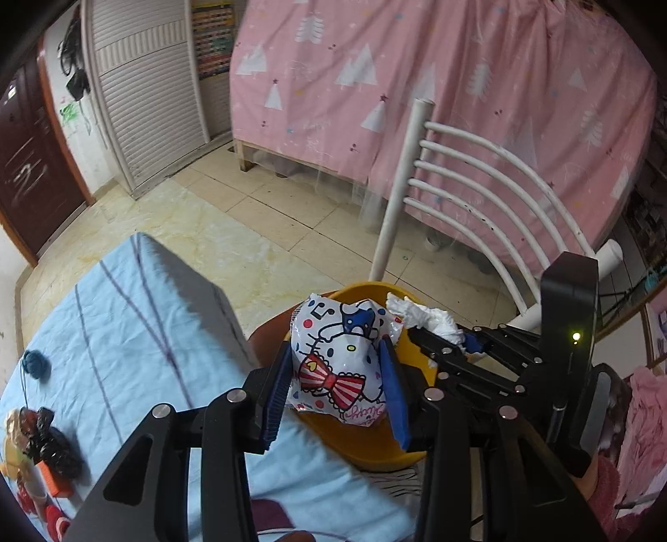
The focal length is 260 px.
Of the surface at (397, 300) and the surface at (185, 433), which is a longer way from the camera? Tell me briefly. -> Farther: the surface at (397, 300)
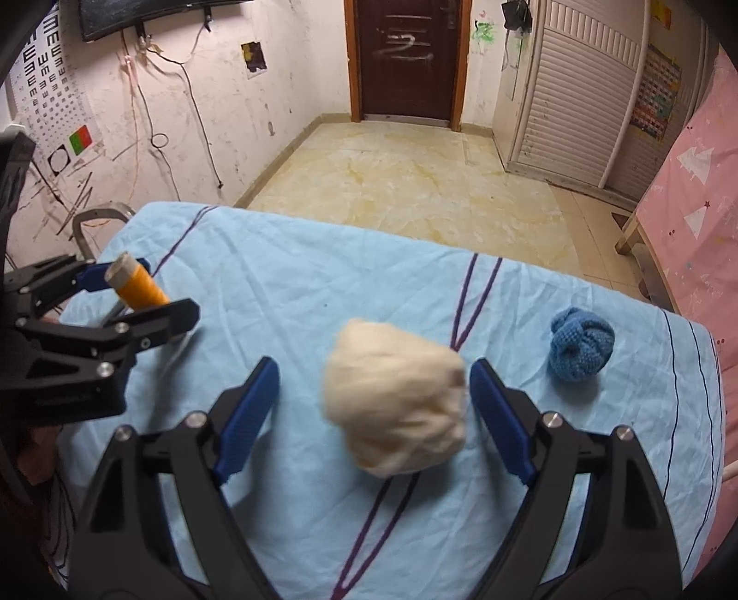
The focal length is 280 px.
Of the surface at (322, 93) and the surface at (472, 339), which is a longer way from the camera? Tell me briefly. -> Farther: the surface at (322, 93)
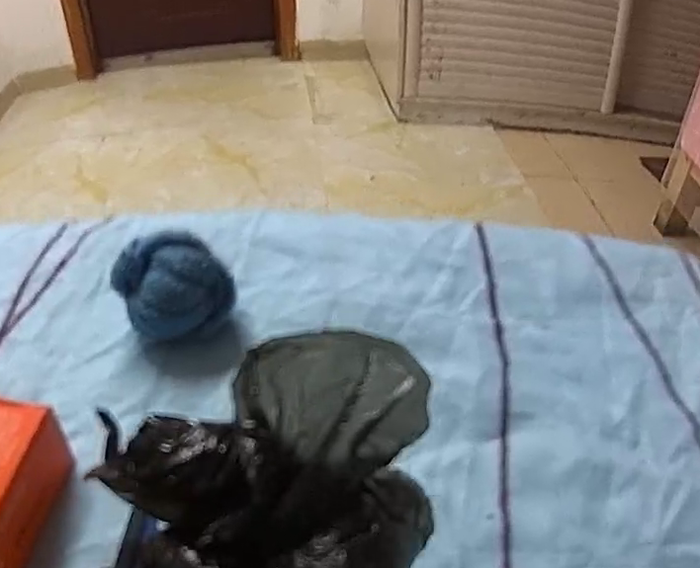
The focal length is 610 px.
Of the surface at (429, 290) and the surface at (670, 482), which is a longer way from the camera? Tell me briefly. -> Farther: the surface at (429, 290)
